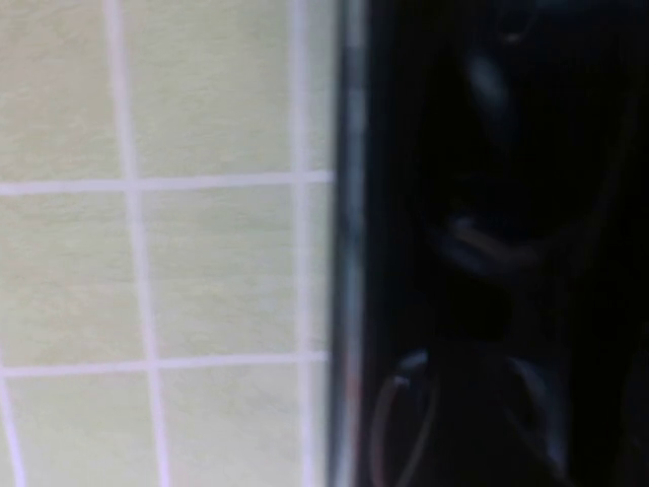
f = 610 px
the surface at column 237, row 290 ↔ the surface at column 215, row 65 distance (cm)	5
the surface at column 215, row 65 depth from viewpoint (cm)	14
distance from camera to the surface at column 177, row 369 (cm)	16
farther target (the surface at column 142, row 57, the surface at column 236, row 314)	surface at column 236, row 314
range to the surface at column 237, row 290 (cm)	16
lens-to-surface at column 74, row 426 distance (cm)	17
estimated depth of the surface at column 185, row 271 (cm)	15
